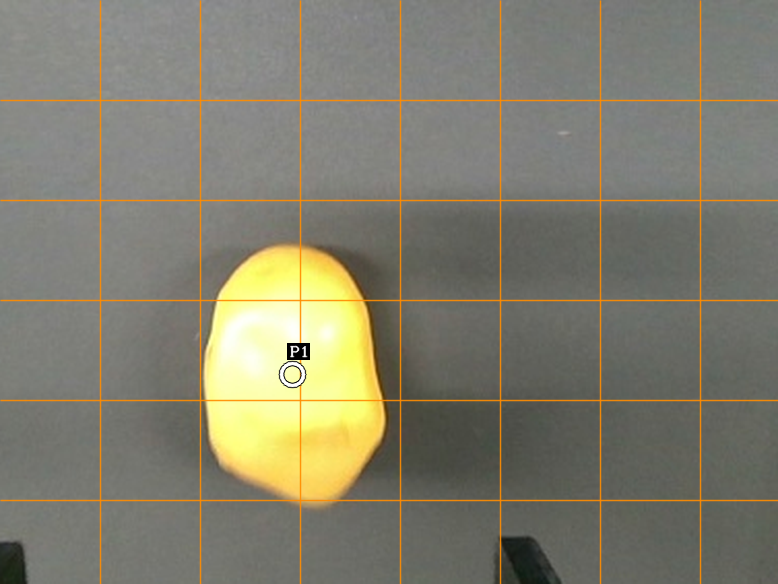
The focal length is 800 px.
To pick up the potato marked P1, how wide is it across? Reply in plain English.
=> Around 6.0 centimetres, I'd say.
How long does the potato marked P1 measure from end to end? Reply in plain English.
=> Around 9.2 centimetres, longest side.
